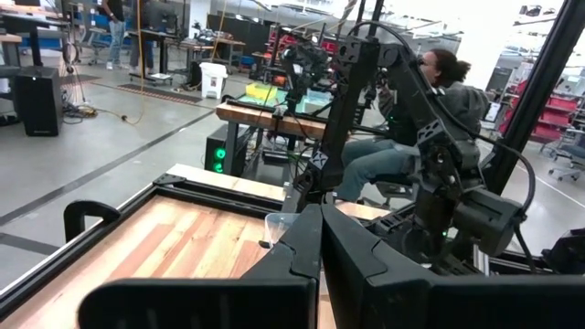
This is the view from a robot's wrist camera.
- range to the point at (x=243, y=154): 2.32 m
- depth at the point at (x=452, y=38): 4.45 m
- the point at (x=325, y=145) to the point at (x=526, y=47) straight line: 5.30 m
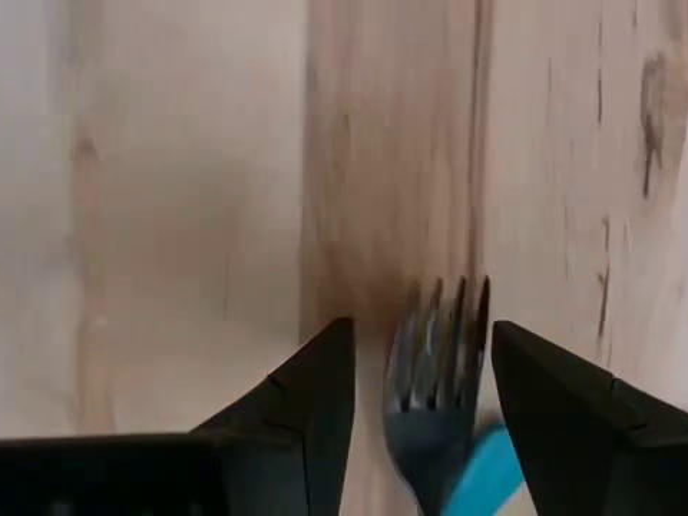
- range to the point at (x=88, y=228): 0.11 m
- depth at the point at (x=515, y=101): 0.10 m
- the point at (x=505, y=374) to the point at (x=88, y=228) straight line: 0.10 m
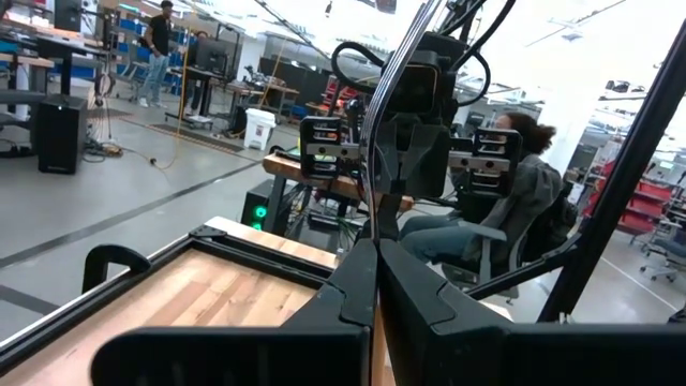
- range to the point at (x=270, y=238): 0.84 m
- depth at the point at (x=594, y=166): 4.63 m
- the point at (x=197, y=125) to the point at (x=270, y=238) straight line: 5.45 m
